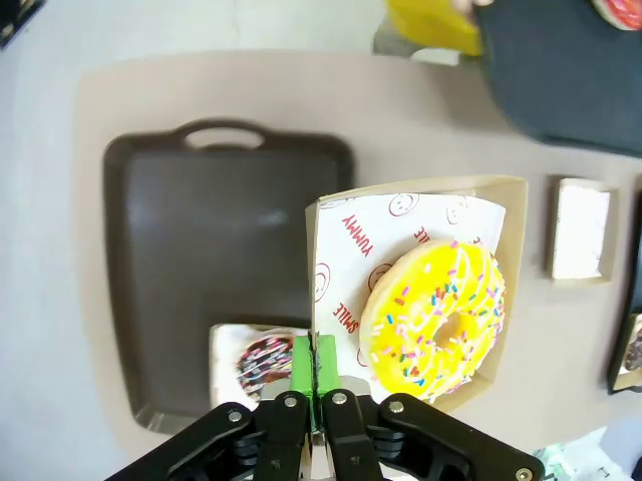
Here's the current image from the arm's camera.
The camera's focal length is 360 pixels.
(1) Between the yellow donut at pixel 436,321 and the paper-lined box at pixel 416,200, how far is it? Use a full sentence.
Solution: The real-world distance between the paper-lined box at pixel 416,200 and the yellow donut at pixel 436,321 is approximately 58 mm.
(2) Of the yellow donut at pixel 436,321 and the spot at pixel 399,407, is the latter farther from the camera?
Solution: No.
(3) dist the spot at pixel 342,414 to the spot at pixel 323,178? Use a full sentence.
Solution: The distance of the spot at pixel 342,414 from the spot at pixel 323,178 is about 325 mm.
(4) the depth at the paper-lined box at pixel 416,200? Use a full sentence.
Solution: The paper-lined box at pixel 416,200 lies at roughly 153 mm from the camera.
